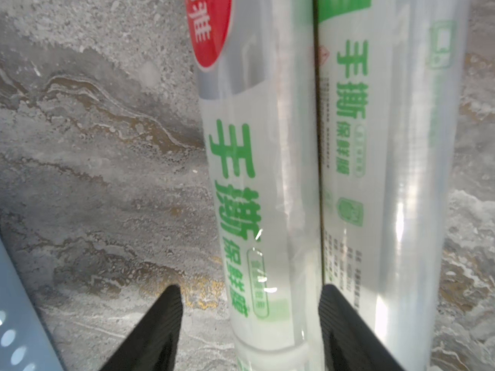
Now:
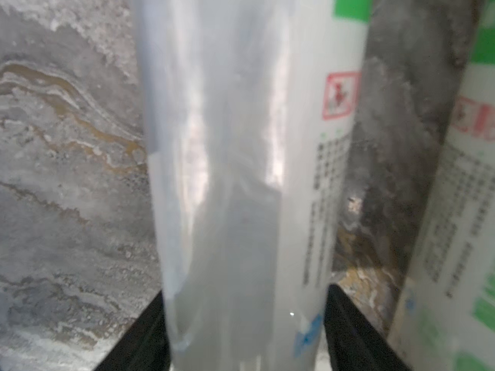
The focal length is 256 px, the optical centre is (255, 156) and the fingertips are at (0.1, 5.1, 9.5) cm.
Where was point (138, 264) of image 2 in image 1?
[146, 213]
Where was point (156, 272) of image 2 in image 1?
[160, 217]
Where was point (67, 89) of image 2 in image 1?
[91, 89]
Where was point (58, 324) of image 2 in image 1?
[91, 277]
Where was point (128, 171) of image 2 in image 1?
[134, 141]
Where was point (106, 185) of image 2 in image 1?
[119, 154]
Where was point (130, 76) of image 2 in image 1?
[130, 74]
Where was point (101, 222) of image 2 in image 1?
[118, 183]
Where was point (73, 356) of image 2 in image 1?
[103, 306]
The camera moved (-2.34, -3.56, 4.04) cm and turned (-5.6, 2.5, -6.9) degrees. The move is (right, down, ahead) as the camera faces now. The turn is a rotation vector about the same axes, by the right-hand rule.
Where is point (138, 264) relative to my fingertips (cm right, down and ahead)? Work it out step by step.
Match in image 1: (146, 213)
Lens distortion: small
With the camera's turn undone = (146, 213) rotated by (5.6, -2.5, 6.9) degrees = (130, 174)
Disparity in y = 174 - 264 = -90 px
Pixels from centre = 174 - 156 = 18 px
Depth = (focal length * move down - pixels from centre * move ahead) / disparity = (256 * (-3.56) - 18 * 4.04) / (-90) = (-911.36 - 72.72) / (-90) = -984.08 / (-90) = 10.9 cm
Right of the camera: about -5.0 cm
Down from the camera: about 4.3 cm
Offset = (right, down, depth) - fingertips = (-5.0, 4.3, 10.9) - (0.1, 5.1, 9.5) = (-5.1, -0.8, 1.4) cm
If I closed now, would that point be between the fingertips? no
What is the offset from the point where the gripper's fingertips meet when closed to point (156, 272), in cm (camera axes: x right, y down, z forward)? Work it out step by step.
Match in image 1: (160, 217)
Lens distortion: small
With the camera's turn undone = (160, 217) rotated by (5.6, -2.5, 6.9) degrees = (144, 180)
Disparity in y = 180 - 272 = -92 px
Pixels from centre = 180 - 156 = 24 px
Depth = (focal length * move down - pixels from centre * move ahead) / disparity = (256 * (-3.56) - 24 * 4.04) / (-92) = (-911.36 - 96.96) / (-92) = -1008.32 / (-92) = 11.0 cm
Right of the camera: about -4.2 cm
Down from the camera: about 4.7 cm
Offset = (right, down, depth) - fingertips = (-4.2, 4.7, 11.0) - (0.1, 5.1, 9.5) = (-4.3, -0.4, 1.5) cm
If I closed now, would that point be between the fingertips? maybe
